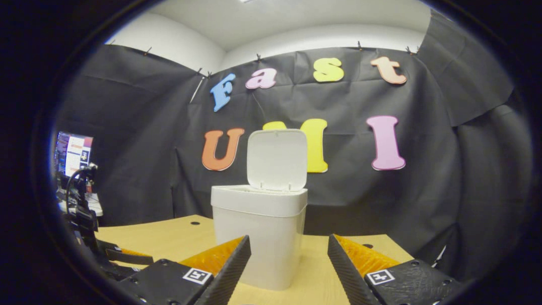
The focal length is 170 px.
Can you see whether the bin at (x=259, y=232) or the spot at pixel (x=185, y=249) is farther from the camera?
the spot at pixel (x=185, y=249)
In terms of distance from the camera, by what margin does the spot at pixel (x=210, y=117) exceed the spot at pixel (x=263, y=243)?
approximately 88.1 centimetres
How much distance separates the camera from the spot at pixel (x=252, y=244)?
approximately 27.6 centimetres
